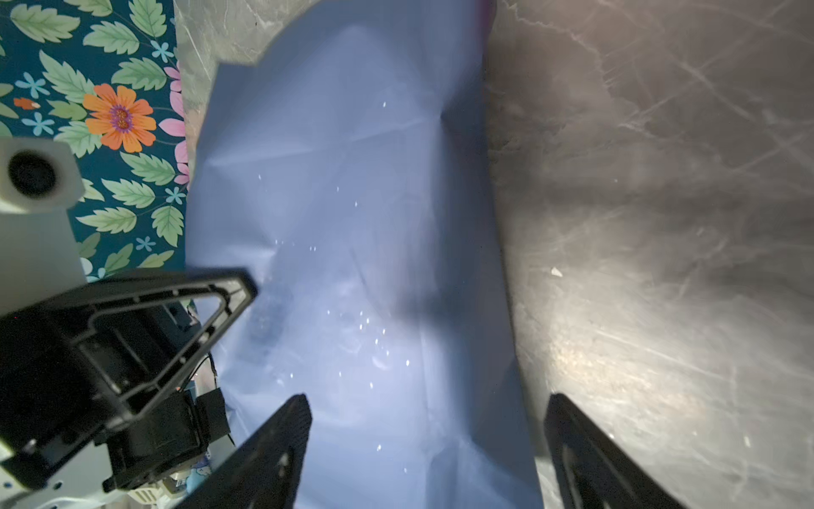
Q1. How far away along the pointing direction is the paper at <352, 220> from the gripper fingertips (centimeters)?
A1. 5.7 cm

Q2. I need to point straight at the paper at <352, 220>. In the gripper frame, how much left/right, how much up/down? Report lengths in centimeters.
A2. left 3.1 cm, then up 4.0 cm

